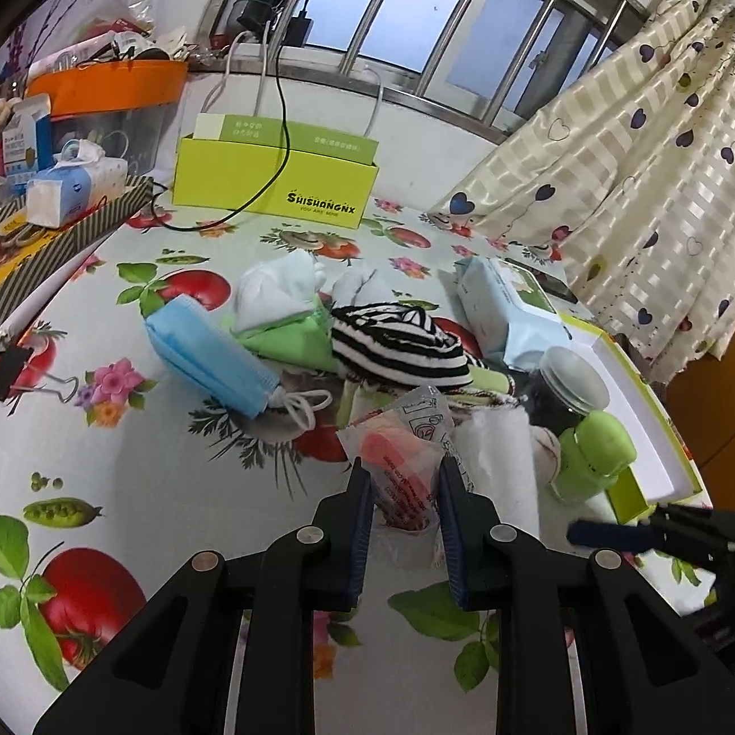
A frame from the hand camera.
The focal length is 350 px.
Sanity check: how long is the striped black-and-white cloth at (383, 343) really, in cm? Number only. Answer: 7.4
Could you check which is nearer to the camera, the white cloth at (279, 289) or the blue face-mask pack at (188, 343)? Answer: blue face-mask pack
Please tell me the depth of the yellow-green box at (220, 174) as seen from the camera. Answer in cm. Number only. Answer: 34.4
